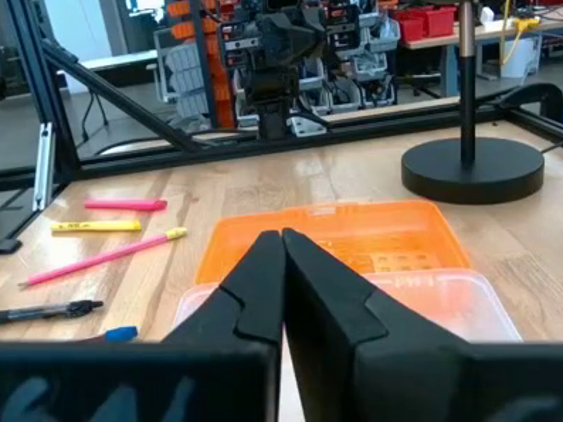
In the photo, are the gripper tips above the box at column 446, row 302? Yes
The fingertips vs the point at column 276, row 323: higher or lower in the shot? Higher
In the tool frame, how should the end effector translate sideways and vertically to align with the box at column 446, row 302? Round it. Right 5 in; down 6 in
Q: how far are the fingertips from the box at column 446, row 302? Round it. Approx. 10 in
